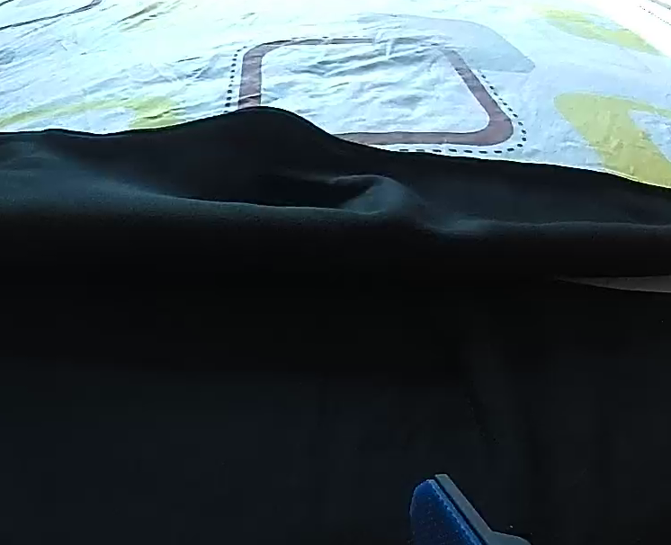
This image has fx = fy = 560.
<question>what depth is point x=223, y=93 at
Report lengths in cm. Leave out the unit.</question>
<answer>41</answer>
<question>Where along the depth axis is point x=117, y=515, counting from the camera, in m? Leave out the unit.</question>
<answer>0.16</answer>
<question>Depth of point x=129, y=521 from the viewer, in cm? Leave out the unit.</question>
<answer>16</answer>
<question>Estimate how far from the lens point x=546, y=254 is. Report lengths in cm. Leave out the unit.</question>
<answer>26</answer>
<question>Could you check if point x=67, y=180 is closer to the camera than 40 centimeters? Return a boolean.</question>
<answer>true</answer>
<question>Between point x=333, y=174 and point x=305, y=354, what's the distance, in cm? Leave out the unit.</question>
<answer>12</answer>
